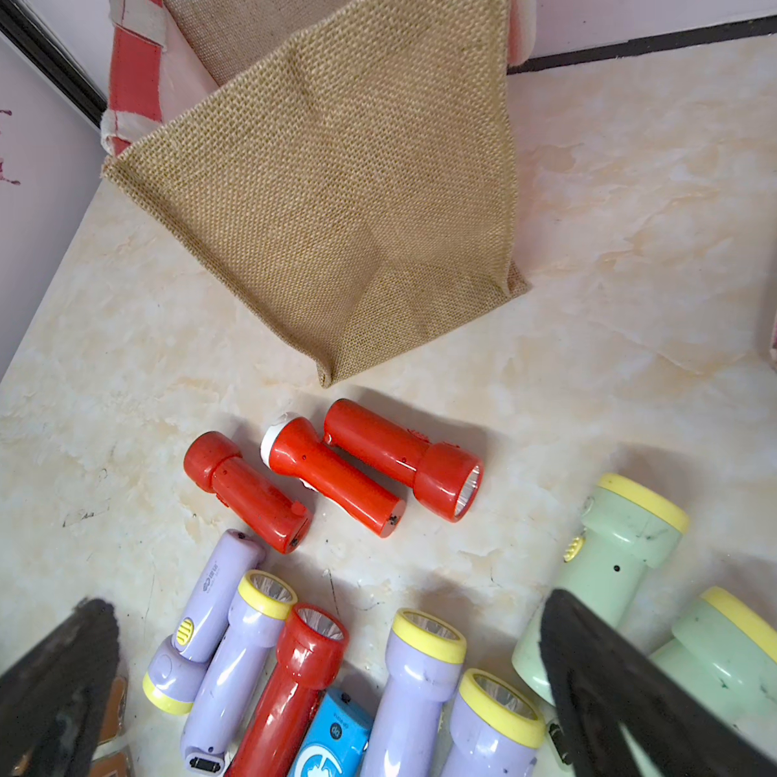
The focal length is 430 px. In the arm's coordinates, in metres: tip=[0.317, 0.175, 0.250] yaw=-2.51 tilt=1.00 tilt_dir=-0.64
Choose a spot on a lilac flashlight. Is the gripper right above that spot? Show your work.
Lilac flashlight: at (263, 600)
Going straight down, the gripper lands at: (481, 616)
Error right in the picture ≈ -0.145 m
Error up in the picture ≈ 0.009 m
Picture right, in the arm's axes = (cos(yaw), sin(yaw)) = (cos(-2.51), sin(-2.51)) = (-0.807, -0.590)
Picture up, in the arm's axes = (-sin(yaw), cos(yaw)) = (0.590, -0.807)
Move = error right × picture right + error up × picture up = -0.145 × (-0.807, -0.590) + 0.009 × (0.590, -0.807) = (0.122, 0.078) m
New position = tip + move = (0.317, 0.175) + (0.122, 0.078) = (0.439, 0.253) m
Length of the move = √(0.122² + 0.078²) = 0.145 m
Lined up (within 0.02 m)? 0.145 ≥ 0.02, so no
